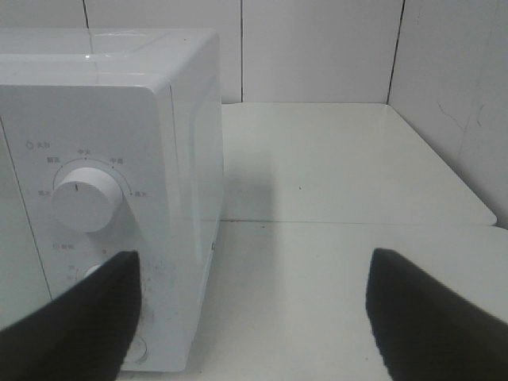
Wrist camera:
Input: Advance the TCP 20 cm along its approach direction: would it remain short of the round button seen at x=87, y=200?
Output: no
Input: The round button seen at x=87, y=200 sideways from the fingers: how far, in centimetres? Round it. Digits only. Positive means left.
Output: +10
